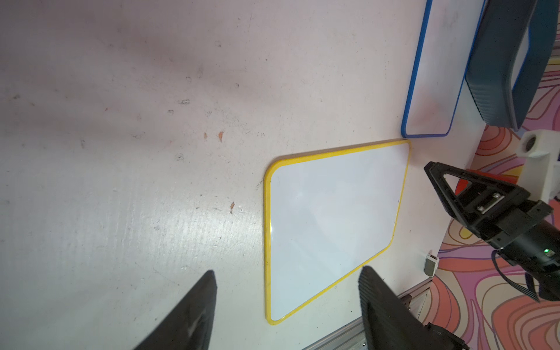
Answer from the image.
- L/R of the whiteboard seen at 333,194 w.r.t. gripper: Right.
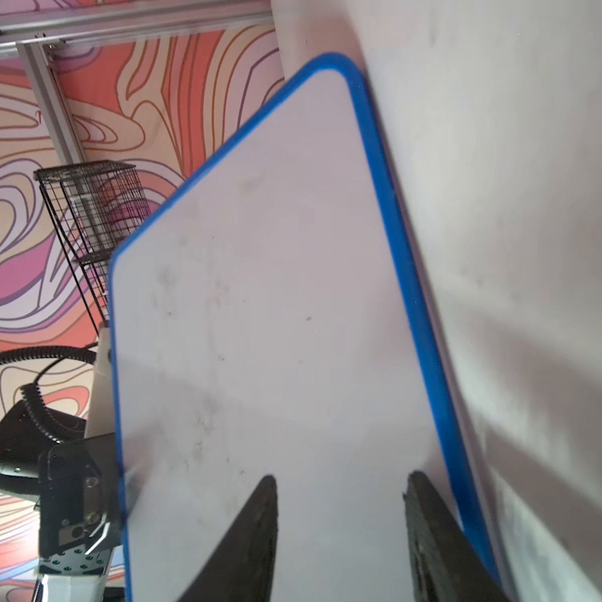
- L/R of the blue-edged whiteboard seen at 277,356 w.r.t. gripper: Left.
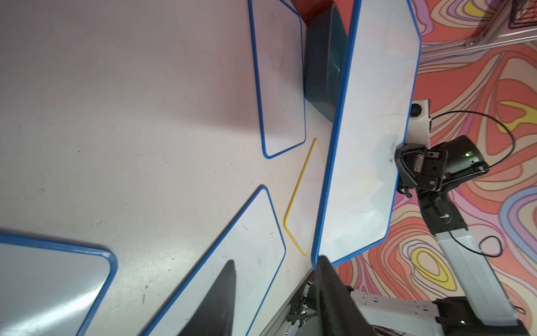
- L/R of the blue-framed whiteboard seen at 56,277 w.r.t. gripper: Left.
